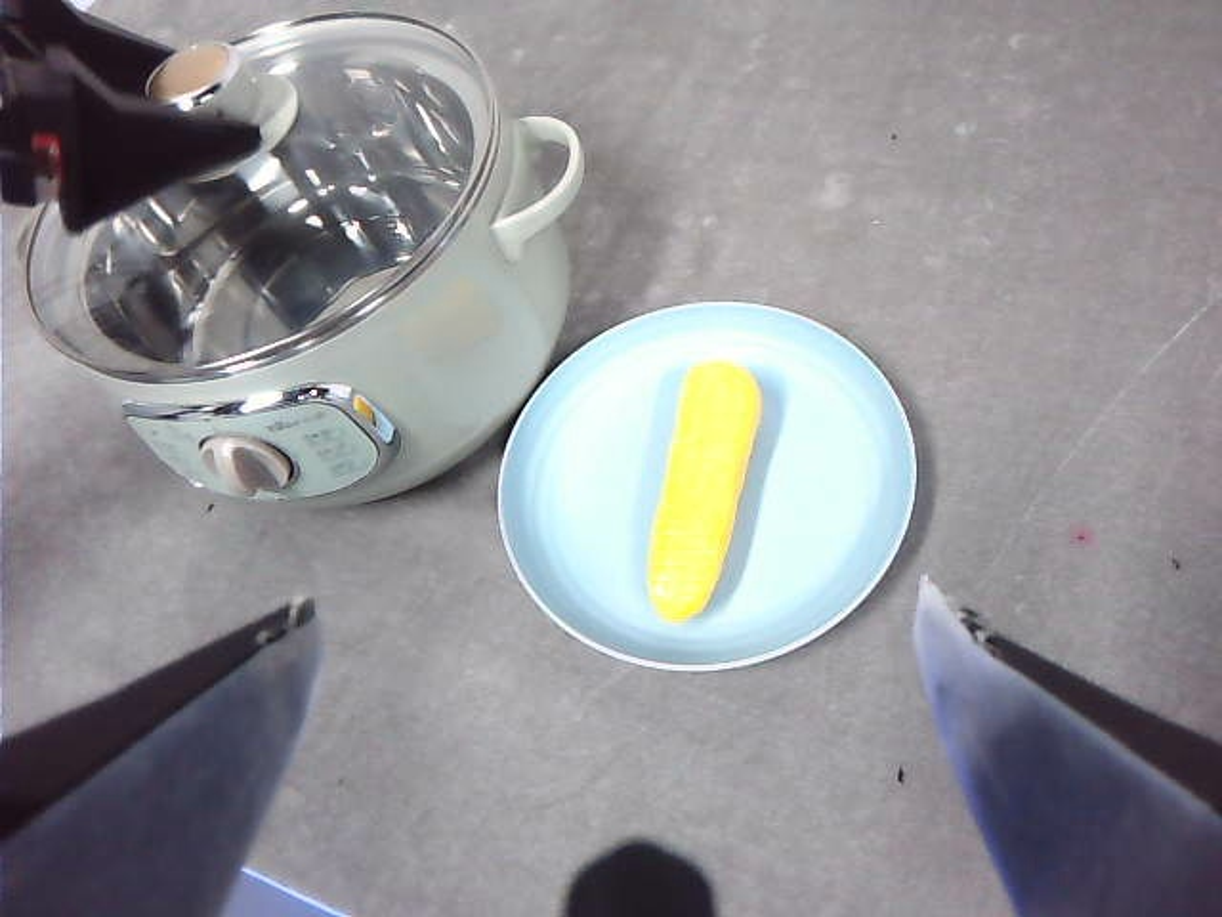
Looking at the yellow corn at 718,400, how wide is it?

3.5 centimeters

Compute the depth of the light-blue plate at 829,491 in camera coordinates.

41.2 centimeters

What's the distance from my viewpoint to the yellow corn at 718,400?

40.8 centimeters

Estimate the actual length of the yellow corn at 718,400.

12.7 centimeters

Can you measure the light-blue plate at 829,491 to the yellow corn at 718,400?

6.9 centimeters

